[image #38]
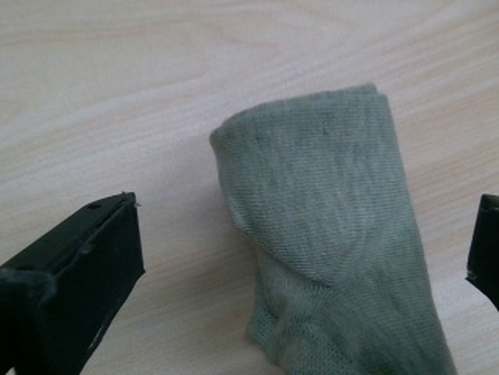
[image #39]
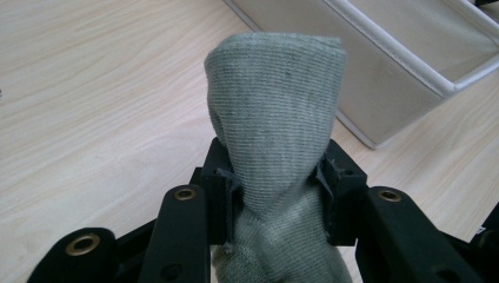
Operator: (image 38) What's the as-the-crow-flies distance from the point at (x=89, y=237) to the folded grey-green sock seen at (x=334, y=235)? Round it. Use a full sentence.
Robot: A string stretched from the point at (x=89, y=237) to the folded grey-green sock seen at (x=334, y=235) would measure 2 inches.
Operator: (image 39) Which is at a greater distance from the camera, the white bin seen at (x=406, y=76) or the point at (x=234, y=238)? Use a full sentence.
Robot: From the camera's viewpoint, the farther of the white bin seen at (x=406, y=76) and the point at (x=234, y=238) is the white bin seen at (x=406, y=76).
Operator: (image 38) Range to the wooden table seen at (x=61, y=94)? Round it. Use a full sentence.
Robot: The distance from the camera to the wooden table seen at (x=61, y=94) is 6 inches.
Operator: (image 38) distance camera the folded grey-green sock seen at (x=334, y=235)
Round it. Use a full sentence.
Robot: Judging by eye, the folded grey-green sock seen at (x=334, y=235) is 3 inches from the camera.
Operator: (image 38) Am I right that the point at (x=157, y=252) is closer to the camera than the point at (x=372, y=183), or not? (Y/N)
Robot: N.
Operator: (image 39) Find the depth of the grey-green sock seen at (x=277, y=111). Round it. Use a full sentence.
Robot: The grey-green sock seen at (x=277, y=111) has a depth from the camera of 3 inches.
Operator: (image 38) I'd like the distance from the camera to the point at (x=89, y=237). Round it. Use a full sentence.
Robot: Measured from the camera, the point at (x=89, y=237) is 3 inches away.
